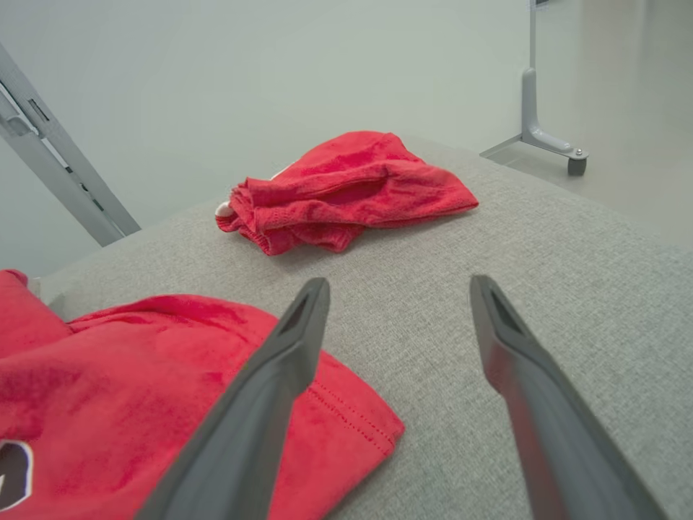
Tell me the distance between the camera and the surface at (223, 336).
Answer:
19.6 cm
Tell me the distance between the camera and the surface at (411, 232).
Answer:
25.5 cm
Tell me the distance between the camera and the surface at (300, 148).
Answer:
74.7 cm
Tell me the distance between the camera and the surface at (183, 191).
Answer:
70.6 cm
